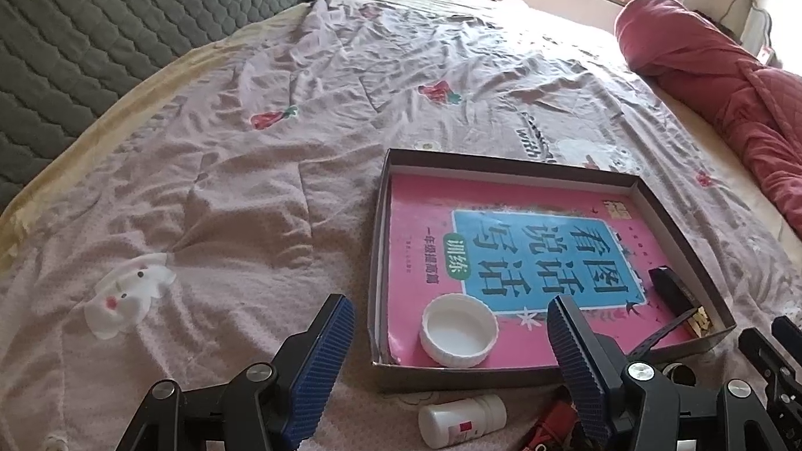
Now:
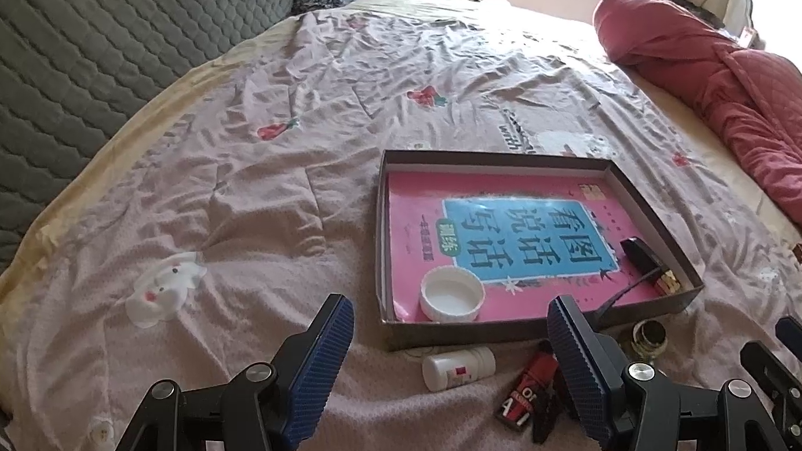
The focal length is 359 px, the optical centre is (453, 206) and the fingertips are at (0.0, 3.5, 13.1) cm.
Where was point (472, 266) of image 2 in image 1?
[483, 293]
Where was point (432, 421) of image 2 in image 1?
out of view
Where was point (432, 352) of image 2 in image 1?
[431, 400]
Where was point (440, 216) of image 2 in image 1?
[448, 230]
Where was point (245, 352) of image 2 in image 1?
[211, 380]
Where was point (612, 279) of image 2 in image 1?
[640, 313]
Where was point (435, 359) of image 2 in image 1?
[435, 411]
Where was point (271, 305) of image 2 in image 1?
[242, 328]
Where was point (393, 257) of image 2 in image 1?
[391, 277]
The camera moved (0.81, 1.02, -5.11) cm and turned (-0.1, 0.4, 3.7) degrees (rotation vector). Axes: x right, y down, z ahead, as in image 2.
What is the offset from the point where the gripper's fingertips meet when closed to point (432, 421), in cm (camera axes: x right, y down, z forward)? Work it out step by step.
In image 1: out of view, so can't triangulate
Depth by eye ~ 19.7 cm
Right of the camera ~ -1.3 cm
Down from the camera ~ 13.5 cm
From the fingertips = (right, down, depth) - fingertips = (-1.3, 13.5, 19.7) - (0.0, 3.5, 13.1) = (-1.3, 10.0, 6.6) cm
Would closing now pinch that exact spot? no
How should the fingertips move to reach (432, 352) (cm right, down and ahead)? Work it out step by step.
In image 1: (431, 400)
Lens distortion: too large to triangulate
Depth by eye ~ 24.5 cm
Right of the camera ~ -1.5 cm
Down from the camera ~ 10.6 cm
From the fingertips = (right, down, depth) - fingertips = (-1.5, 10.6, 24.5) - (0.0, 3.5, 13.1) = (-1.5, 7.1, 11.4) cm
Would closing now pinch that exact spot? no
